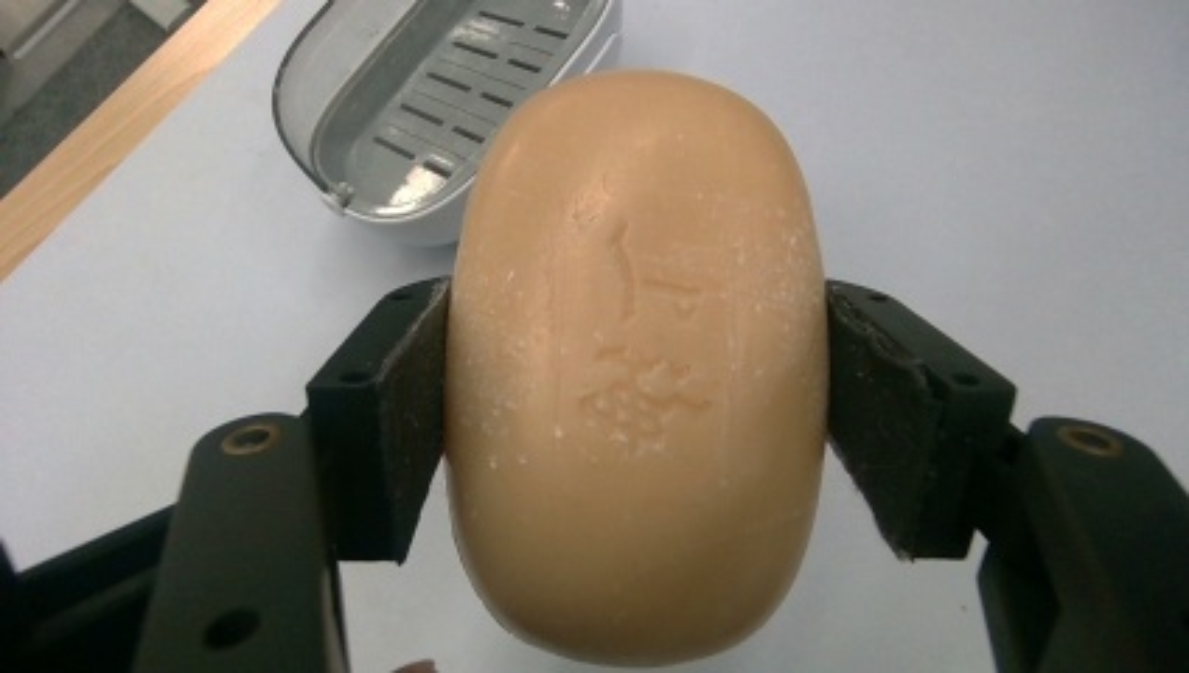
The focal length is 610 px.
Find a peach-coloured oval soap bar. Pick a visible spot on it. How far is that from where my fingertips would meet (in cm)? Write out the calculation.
Where the fingertips would meet: at (621, 310), depth ≈ 10.8 cm
Peach-coloured oval soap bar: at (637, 343), depth ≈ 7.8 cm
Forward = object depth - fingertip depth = 7.8 - 10.8 = -3.0 cm
Right of the fingertips ≈ 0.1 cm
Down from the fingertips ≈ 0.5 cm
Total distance = √(forward² + right² + down²) = √((-3.0)² + 0.1² + 0.5²) = 3.0 cm
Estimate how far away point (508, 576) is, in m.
0.080
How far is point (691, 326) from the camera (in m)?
0.079
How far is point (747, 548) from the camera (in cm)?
7.9
